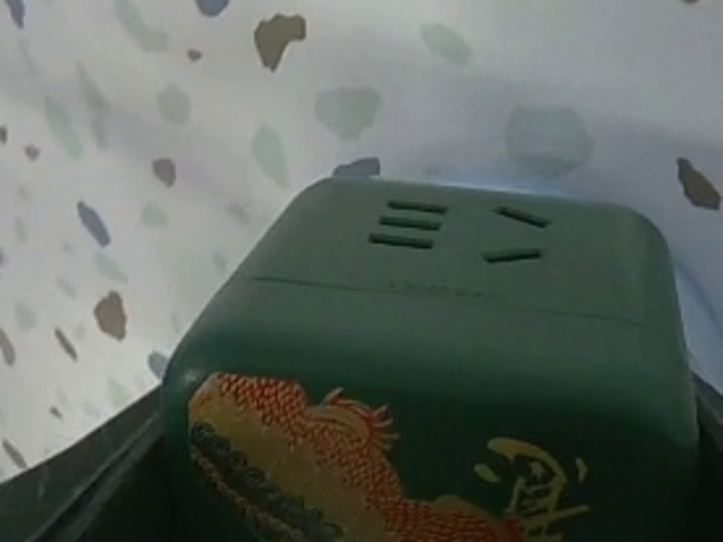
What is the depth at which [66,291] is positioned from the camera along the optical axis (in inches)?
14.29

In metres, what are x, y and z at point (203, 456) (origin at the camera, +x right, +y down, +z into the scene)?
(-0.016, 0.019, 0.107)

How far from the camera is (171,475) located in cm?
11.2

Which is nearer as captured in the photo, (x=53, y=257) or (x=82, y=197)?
(x=82, y=197)

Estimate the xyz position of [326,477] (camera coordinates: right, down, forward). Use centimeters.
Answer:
(-0.3, 2.1, 10.4)

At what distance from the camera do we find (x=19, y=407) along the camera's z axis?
451mm

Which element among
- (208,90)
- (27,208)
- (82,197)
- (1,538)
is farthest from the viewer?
(27,208)

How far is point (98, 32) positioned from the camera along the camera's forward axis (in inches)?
10.78

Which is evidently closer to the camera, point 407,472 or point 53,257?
point 407,472

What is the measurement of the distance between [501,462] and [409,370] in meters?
0.013

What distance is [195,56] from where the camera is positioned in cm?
25.0

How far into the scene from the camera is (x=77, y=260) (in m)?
0.345

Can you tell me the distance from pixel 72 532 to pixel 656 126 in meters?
0.119

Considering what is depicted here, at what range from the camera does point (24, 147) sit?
0.335m

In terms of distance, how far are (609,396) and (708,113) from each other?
0.081 m

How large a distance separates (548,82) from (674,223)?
34 millimetres

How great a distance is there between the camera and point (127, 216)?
309 millimetres

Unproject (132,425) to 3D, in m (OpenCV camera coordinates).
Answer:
(-0.026, 0.018, 0.120)

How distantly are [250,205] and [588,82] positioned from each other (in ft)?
0.363

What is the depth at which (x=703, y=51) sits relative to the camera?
15.9cm

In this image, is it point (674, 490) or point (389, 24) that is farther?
point (389, 24)

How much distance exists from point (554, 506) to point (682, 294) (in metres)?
0.094

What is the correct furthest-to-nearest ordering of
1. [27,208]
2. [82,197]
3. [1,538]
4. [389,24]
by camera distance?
[27,208] > [82,197] > [389,24] > [1,538]
